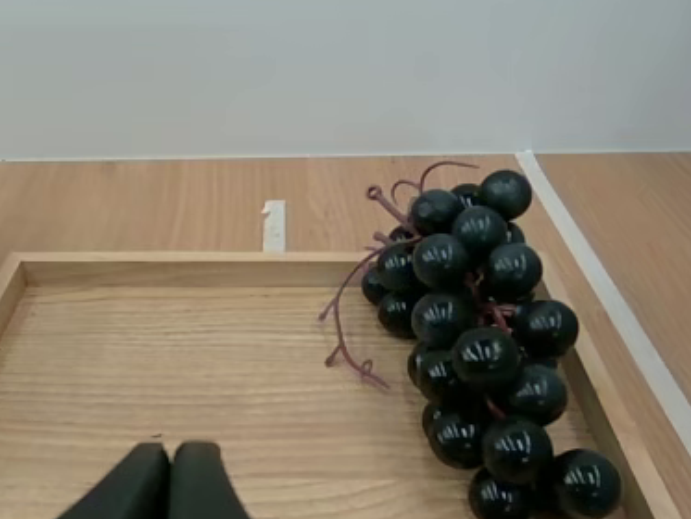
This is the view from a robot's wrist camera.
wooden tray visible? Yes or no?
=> Yes.
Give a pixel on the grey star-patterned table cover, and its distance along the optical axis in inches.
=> I don't see any grey star-patterned table cover in this image.
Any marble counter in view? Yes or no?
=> No.
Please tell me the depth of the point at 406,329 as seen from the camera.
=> 12 inches.
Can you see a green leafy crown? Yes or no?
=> No.
